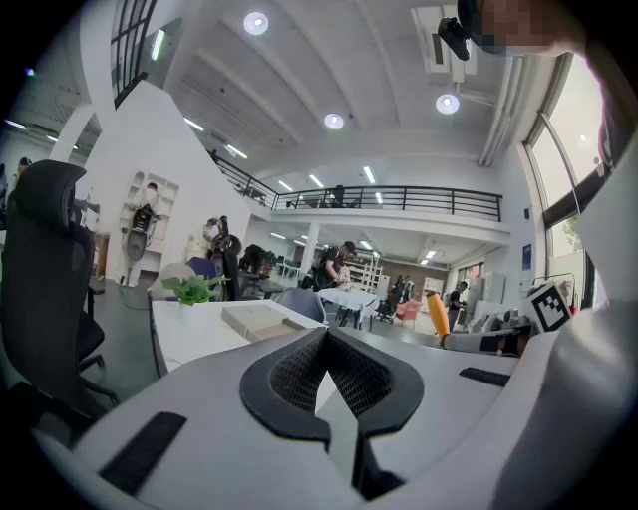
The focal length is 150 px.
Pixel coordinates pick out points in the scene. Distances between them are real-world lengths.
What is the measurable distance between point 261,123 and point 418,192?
5.961 metres

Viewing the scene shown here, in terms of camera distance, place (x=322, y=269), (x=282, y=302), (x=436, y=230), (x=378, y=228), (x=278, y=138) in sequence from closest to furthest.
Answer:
(x=282, y=302)
(x=322, y=269)
(x=436, y=230)
(x=378, y=228)
(x=278, y=138)

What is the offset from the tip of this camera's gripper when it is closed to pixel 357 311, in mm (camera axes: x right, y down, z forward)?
(421, 669, 1634)

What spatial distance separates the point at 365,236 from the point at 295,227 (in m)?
2.780

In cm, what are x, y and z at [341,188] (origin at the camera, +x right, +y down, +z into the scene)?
(61.9, -206.6, 463.0)

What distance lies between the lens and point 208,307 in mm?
581

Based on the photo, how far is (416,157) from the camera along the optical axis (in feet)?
13.159

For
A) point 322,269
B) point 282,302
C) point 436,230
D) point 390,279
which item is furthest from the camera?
point 390,279

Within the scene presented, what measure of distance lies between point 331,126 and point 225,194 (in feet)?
10.742

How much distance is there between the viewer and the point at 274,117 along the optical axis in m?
4.111

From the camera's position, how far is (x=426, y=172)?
3953 mm

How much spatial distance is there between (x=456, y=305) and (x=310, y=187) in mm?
7724

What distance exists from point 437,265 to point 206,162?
8.620 m

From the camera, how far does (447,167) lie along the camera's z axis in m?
3.622

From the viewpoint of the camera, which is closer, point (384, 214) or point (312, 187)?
point (384, 214)

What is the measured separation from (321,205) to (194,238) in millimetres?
3806

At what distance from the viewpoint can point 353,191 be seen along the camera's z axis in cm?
490.7

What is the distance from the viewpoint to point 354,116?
3.744 m

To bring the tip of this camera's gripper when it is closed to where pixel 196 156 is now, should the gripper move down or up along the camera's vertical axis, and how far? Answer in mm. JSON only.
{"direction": "up", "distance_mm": 2036}

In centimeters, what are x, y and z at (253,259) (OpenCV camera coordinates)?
(-154.2, 16.0, 320.7)

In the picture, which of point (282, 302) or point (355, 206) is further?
point (355, 206)

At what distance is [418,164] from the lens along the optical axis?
407.0 centimetres

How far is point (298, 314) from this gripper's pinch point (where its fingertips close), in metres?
0.820

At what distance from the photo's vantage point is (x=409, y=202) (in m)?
3.674

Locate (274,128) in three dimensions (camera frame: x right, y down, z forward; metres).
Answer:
(-1.850, -4.809, 4.730)

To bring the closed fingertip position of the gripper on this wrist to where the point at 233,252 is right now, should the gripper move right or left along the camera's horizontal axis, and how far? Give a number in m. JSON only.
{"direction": "left", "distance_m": 0.775}
